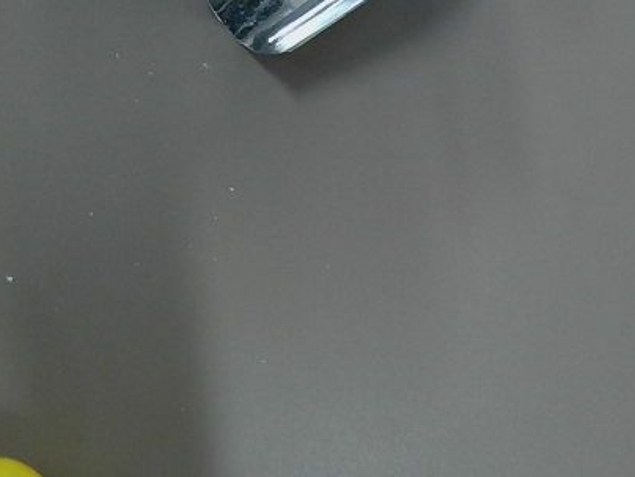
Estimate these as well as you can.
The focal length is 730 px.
Input: How far off is point x=330, y=41 from whoever took this picture? Roughly is fine. Tell me briefly.
Output: Estimated at 354 millimeters.
Input: Tell me the distance from the camera to point x=406, y=263. Roughly is fine. Answer in a sentence.
Output: I'd say 355 millimeters.
Input: How far from point x=209, y=389 is point x=260, y=81? Roughly is fine. Tell me briefly.
Output: Around 153 millimeters, point to point.
Input: Measure point x=330, y=41 to point x=157, y=139, straight line. Roughly is fine. Answer in a sentence.
Output: That's roughly 97 millimeters.
